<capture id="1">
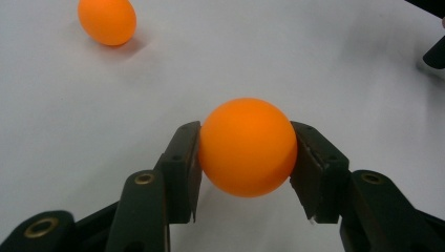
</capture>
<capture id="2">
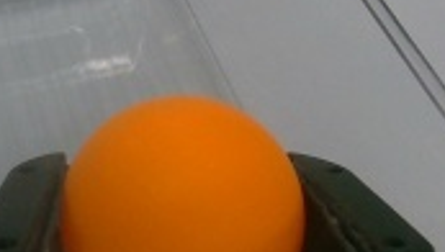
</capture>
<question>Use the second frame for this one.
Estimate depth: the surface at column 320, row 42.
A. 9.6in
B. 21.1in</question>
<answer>A</answer>
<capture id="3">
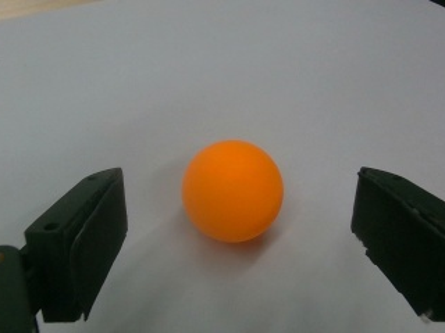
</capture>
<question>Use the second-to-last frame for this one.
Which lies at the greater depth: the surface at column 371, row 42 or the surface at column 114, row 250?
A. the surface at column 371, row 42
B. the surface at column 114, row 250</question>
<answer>A</answer>
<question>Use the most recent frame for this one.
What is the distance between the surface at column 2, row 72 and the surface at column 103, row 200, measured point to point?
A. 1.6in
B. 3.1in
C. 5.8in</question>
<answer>C</answer>
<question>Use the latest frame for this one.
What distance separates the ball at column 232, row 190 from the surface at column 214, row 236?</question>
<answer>0.9in</answer>
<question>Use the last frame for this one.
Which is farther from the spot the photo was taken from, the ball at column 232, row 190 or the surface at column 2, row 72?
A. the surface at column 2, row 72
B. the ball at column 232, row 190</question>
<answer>A</answer>
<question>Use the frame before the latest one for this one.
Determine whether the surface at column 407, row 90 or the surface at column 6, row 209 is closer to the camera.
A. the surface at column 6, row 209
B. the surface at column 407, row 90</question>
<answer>A</answer>
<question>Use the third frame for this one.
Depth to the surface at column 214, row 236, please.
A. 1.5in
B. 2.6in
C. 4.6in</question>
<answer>C</answer>
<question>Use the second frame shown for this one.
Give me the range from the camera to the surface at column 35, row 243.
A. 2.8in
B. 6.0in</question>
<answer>A</answer>
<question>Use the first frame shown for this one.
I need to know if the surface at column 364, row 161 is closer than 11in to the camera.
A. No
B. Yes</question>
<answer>B</answer>
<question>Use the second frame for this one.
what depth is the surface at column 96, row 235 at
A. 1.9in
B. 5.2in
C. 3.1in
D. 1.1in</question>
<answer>C</answer>
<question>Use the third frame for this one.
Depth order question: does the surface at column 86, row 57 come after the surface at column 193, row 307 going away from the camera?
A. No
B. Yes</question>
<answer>B</answer>
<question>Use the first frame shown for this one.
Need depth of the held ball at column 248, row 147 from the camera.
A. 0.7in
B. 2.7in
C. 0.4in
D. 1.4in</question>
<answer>B</answer>
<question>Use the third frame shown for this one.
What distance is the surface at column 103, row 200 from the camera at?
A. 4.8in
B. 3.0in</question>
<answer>B</answer>
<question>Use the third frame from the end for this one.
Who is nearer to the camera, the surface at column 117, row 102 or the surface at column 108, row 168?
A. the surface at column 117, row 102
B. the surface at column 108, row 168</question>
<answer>B</answer>
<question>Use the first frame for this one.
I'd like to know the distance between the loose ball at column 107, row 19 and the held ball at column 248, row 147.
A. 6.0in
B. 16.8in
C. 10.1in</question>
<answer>A</answer>
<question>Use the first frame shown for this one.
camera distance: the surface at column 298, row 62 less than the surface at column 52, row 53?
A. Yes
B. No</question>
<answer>B</answer>
